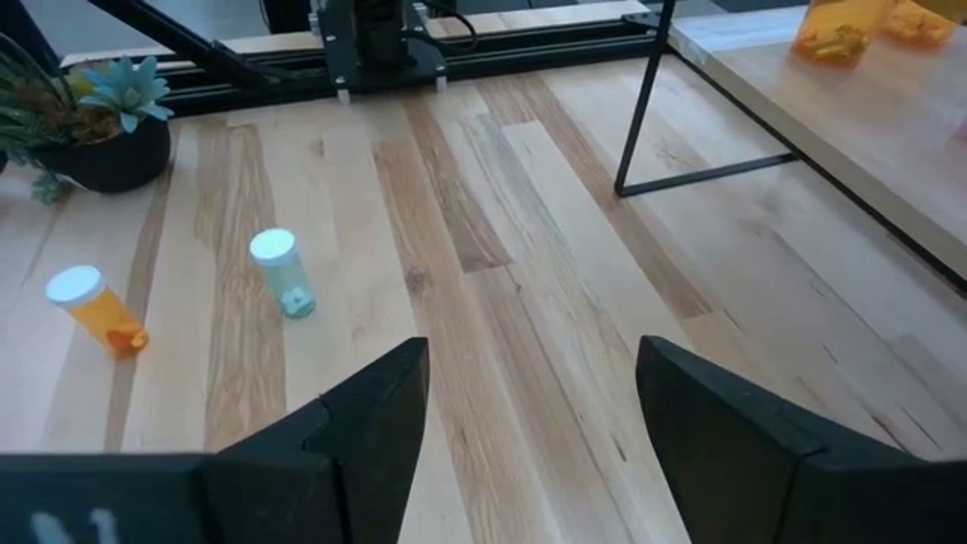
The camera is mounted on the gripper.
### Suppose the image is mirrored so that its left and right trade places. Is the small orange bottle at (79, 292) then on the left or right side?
Right

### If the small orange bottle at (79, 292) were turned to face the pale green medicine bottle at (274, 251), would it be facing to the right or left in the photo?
Right

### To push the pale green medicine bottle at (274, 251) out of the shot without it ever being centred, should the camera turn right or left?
Right

